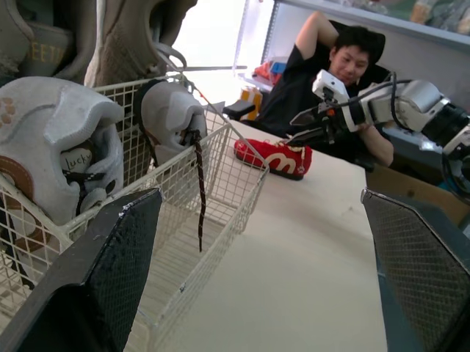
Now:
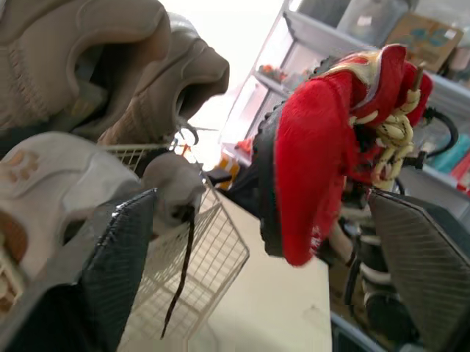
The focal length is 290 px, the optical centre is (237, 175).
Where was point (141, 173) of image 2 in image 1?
[139, 111]
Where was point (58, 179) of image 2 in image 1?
[35, 116]
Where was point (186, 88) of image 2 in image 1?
[157, 9]
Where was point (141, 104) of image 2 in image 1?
[116, 40]
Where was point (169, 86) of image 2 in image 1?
[136, 11]
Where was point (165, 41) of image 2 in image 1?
out of view
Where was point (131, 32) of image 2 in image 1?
out of view
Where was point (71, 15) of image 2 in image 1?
out of view
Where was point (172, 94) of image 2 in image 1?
[142, 19]
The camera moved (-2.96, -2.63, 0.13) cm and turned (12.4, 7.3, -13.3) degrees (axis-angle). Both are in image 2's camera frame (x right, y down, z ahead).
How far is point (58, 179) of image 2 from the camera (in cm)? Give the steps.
Same point in image 1: (35, 116)
Lens distortion: small
Without the rotation = (35, 116) rotated by (-12.4, -7.3, 13.3) degrees = (-2, 125)
Shift in x = -2 - 58 = -60 px
Pixels from centre = -2 - 237 = -239 px
Depth = (focal length * move right - pixels from centre * move ahead) / shift = (290 * (-2.96) - (-239) * 0.13) / (-60) = (-858.4 - (-31.07)) / (-60) = -827.33 / (-60) = 13.8 cm
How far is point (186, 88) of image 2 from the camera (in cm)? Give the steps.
Same point in image 1: (157, 9)
Lens distortion: small
Without the rotation = (157, 9) rotated by (-12.4, -7.3, 13.3) degrees = (157, 63)
Shift in x = 157 - 186 = -29 px
Pixels from centre = 157 - 237 = -80 px
Depth = (focal length * move right - pixels from centre * move ahead) / shift = (290 * (-2.96) - (-80) * 0.13) / (-29) = (-858.4 - (-10.4)) / (-29) = -848 / (-29) = 29.2 cm
